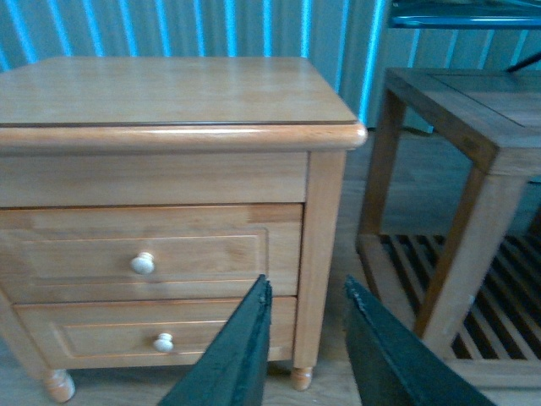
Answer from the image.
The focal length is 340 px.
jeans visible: no
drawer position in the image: (x=153, y=252)
